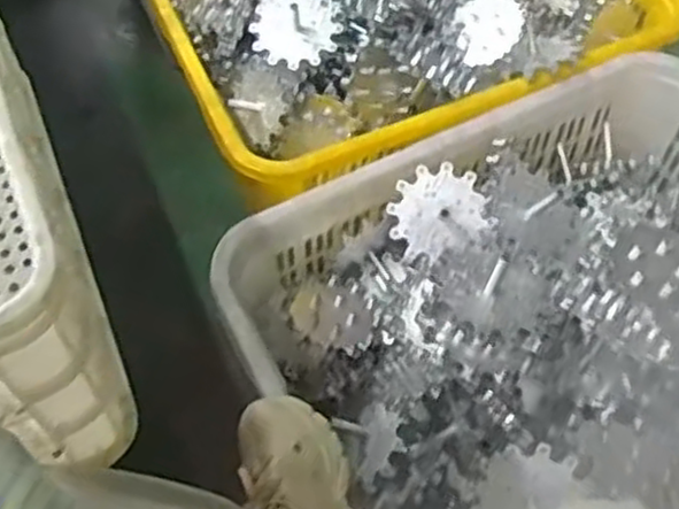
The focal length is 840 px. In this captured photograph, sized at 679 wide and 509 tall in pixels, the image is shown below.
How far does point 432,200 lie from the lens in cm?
119.8

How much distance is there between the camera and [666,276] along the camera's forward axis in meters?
1.097

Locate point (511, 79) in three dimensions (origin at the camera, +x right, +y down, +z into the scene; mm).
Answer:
(257, -266, 1263)

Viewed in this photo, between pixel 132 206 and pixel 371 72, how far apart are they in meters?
0.579

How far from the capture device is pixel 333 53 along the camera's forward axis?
52.51 inches

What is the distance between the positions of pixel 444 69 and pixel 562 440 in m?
0.574

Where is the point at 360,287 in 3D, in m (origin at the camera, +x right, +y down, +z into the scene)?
(0.027, 0.046, 1.269)

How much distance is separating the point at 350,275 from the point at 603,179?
399 millimetres

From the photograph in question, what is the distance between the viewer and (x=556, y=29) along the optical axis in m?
1.415

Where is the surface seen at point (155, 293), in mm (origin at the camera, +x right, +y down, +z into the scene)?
(-348, 70, 1564)

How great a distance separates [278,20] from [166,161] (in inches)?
20.03

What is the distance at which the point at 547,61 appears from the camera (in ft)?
4.141

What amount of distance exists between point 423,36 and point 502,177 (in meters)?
0.305

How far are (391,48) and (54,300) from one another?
0.881 meters

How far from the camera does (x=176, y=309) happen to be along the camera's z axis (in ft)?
5.195

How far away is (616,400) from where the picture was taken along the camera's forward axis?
1003mm

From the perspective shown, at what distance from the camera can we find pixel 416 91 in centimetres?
134.9

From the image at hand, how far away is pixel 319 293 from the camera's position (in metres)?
1.241
